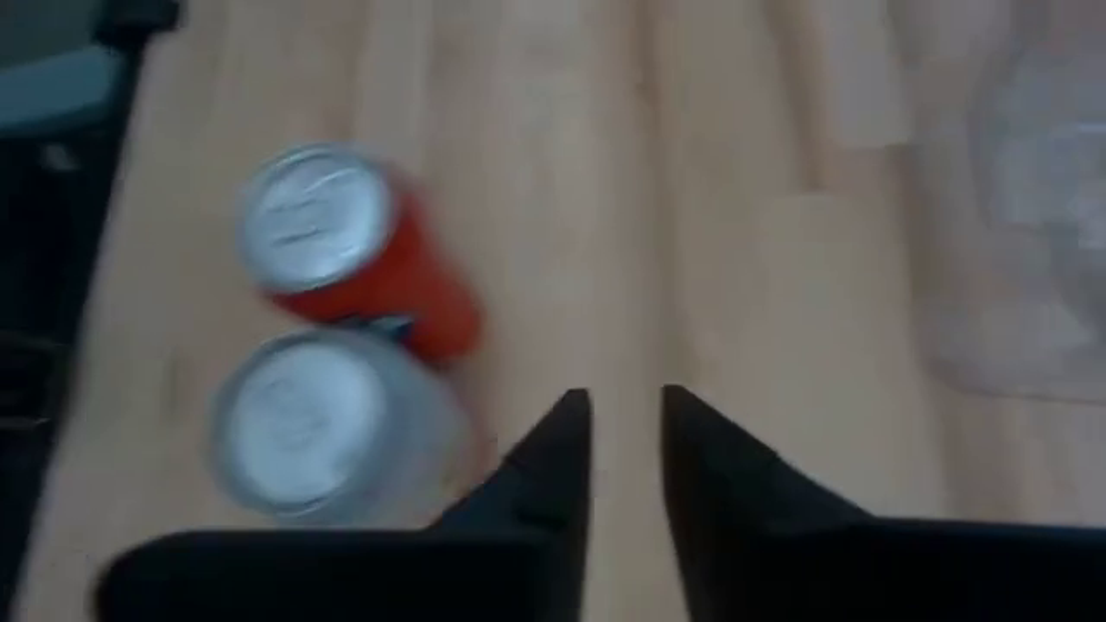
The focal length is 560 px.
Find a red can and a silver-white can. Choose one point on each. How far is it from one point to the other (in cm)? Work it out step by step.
Red can: at (336, 244), depth ≈ 17.8 cm
Silver-white can: at (343, 439), depth ≈ 15.9 cm
Gap across the image ≈ 5.9 cm
Depth gap = 17.8 - 15.9 = 1.9 cm
Total distance = √(gap across the image² + depth gap²) = √(5.9² + 1.9²) = 6.2 cm
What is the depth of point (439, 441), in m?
0.195
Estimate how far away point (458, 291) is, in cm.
24.4
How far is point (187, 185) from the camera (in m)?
0.339
